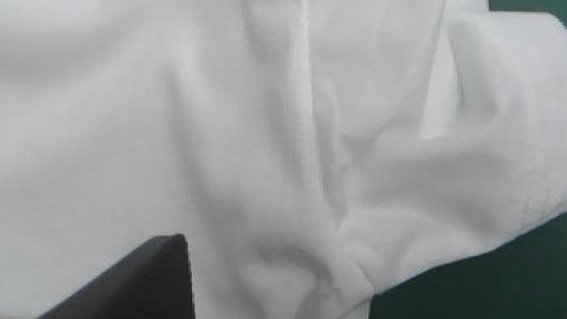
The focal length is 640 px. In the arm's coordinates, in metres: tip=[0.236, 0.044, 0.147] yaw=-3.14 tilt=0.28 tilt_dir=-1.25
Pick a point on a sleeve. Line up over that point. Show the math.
Sleeve: at (523, 122)
Going straight down, the gripper lands at: (394, 222)
Offset right in the image ≈ 0.030 m
Offset up in the image ≈ 0.027 m
Image right, in the arm's axes = (cos(yaw), sin(yaw)) = (cos(-3.14), sin(-3.14)) = (-1.000, -0.002)
Image up, in the arm's axes = (-sin(yaw), cos(yaw)) = (0.002, -1.000)
Move = offset right · image right + offset up · image up = 0.030 · (-1.000, -0.002) + 0.027 · (0.002, -1.000) = (-0.030, -0.027) m
Goal = tip + move = (0.236, 0.044) + (-0.030, -0.027) = (0.206, 0.017) m
Distance to move = √((-0.030)² + (-0.027)²) = 0.040 m
Lined up to begin with (within 0.02 m)? 0.040 ≥ 0.02, so no
